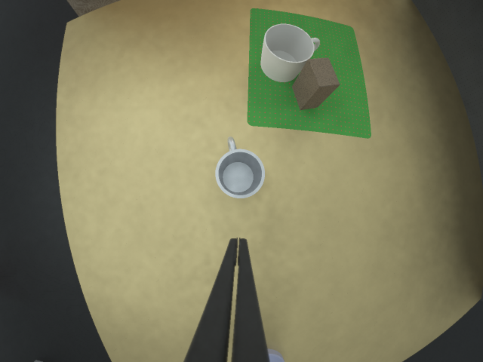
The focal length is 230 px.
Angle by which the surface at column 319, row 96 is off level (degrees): 90
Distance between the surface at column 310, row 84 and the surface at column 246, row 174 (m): 0.194
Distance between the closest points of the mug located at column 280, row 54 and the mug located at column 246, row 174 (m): 0.156
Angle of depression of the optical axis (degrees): 84
